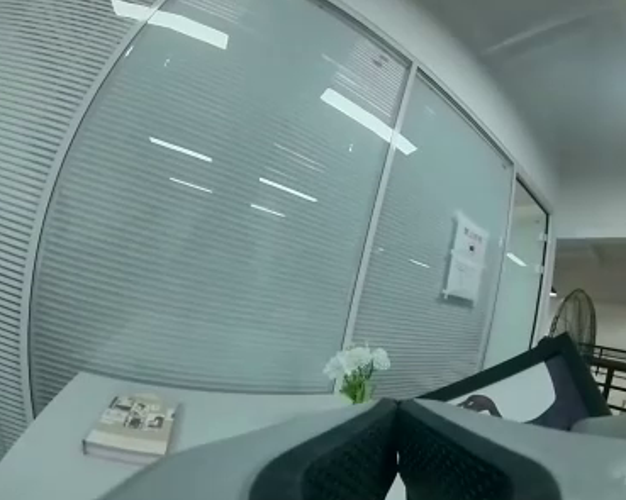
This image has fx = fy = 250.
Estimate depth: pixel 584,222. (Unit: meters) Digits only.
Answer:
1.583
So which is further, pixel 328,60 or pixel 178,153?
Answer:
pixel 328,60
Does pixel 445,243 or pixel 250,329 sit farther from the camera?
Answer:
pixel 445,243
